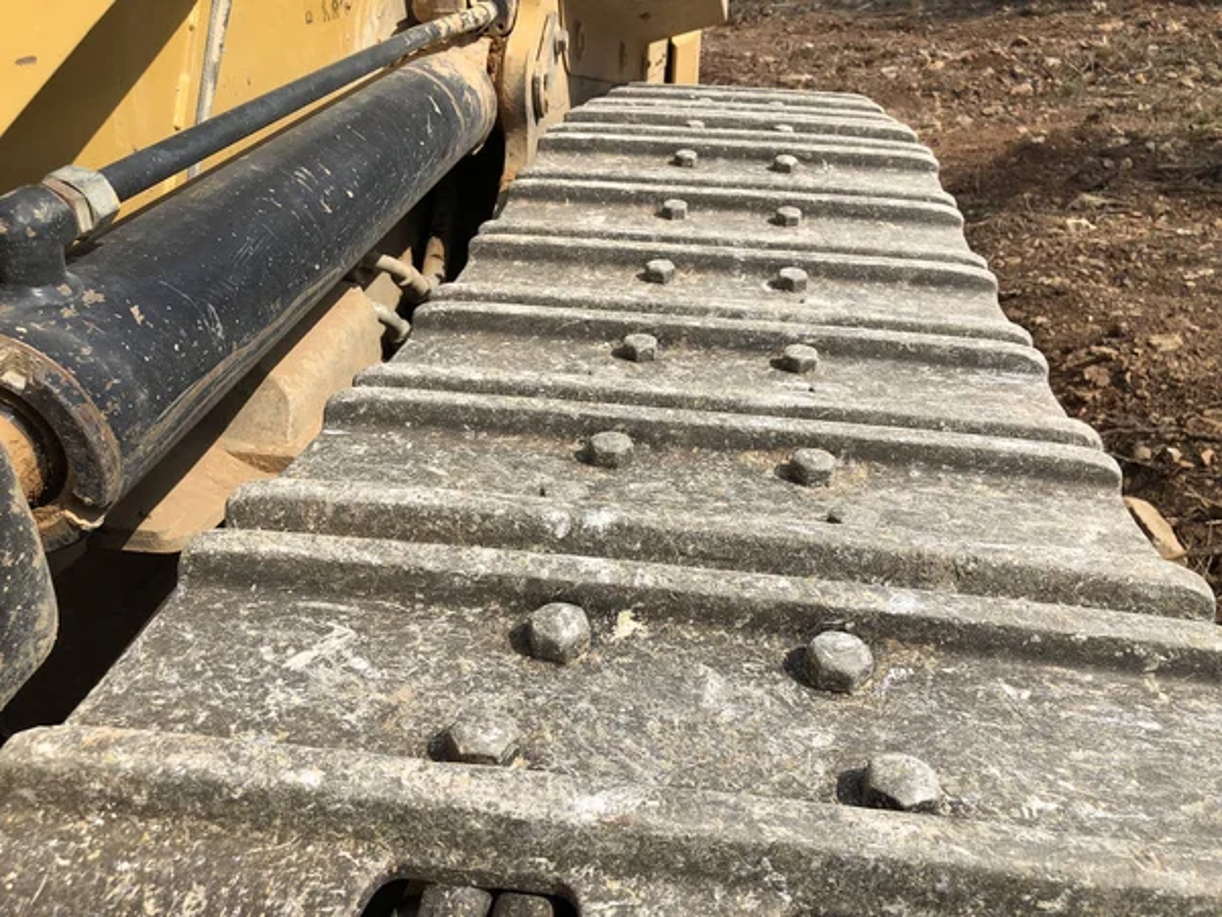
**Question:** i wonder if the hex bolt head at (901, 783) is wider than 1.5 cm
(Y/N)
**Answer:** Y

